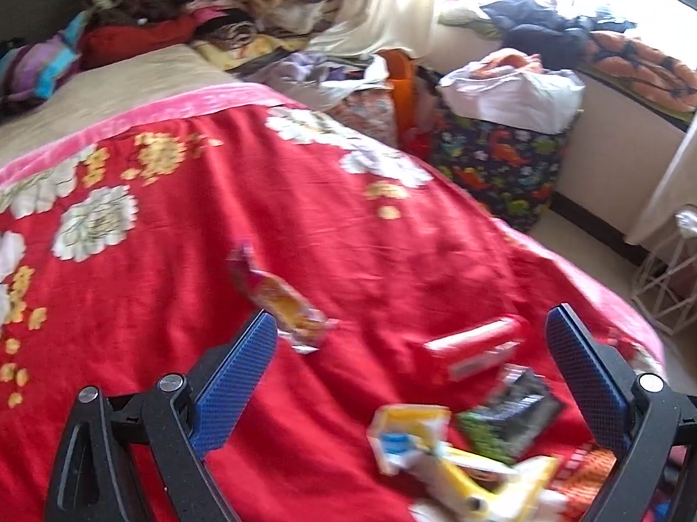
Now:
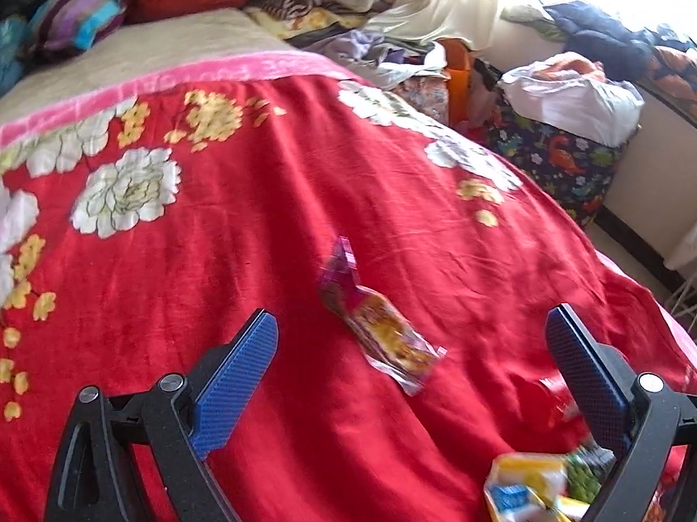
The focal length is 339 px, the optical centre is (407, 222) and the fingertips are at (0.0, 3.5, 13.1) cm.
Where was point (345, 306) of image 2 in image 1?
[247, 287]
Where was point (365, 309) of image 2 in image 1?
[264, 289]
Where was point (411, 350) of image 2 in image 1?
[307, 321]
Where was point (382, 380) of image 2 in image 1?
[284, 345]
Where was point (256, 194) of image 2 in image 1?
[194, 214]
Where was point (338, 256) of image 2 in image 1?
[239, 250]
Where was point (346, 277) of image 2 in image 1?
[243, 264]
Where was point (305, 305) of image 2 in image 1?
[227, 293]
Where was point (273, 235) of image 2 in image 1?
[207, 245]
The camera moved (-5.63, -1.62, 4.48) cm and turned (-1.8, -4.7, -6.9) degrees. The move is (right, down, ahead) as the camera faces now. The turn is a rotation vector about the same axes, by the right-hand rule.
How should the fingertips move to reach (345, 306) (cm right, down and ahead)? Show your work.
In image 1: (247, 287)
Lens distortion: too large to triangulate
Depth by eye ~ 15.5 cm
Right of the camera ~ -2.9 cm
Down from the camera ~ 4.0 cm
Offset = (right, down, depth) - fingertips = (-2.9, 4.0, 15.5) - (0.0, 3.5, 13.1) = (-2.9, 0.5, 2.4) cm
Between the fingers? no
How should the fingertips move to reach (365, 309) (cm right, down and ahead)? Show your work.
In image 1: (264, 289)
Lens distortion: too large to triangulate
Depth by eye ~ 16.1 cm
Right of the camera ~ -2.0 cm
Down from the camera ~ 4.3 cm
Offset = (right, down, depth) - fingertips = (-2.0, 4.3, 16.1) - (0.0, 3.5, 13.1) = (-2.0, 0.8, 3.0) cm
Between the fingers? no
